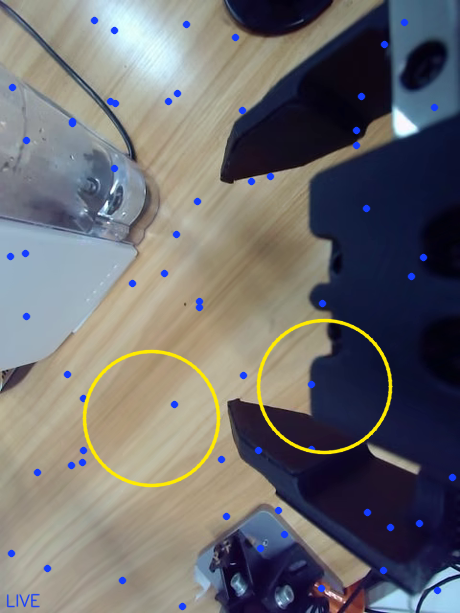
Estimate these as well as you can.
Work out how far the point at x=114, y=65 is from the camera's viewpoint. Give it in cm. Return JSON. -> {"result_cm": 29.8}
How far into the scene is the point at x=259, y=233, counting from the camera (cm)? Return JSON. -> {"result_cm": 26.8}
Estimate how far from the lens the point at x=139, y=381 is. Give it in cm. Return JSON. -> {"result_cm": 30.8}
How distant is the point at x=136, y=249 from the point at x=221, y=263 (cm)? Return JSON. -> {"result_cm": 9.7}
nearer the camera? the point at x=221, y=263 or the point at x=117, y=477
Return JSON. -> {"result": "point at x=221, y=263"}
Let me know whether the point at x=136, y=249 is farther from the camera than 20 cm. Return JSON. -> {"result": true}
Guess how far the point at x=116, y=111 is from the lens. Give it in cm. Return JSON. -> {"result_cm": 30.0}
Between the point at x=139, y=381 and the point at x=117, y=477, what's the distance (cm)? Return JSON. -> {"result_cm": 11.8}
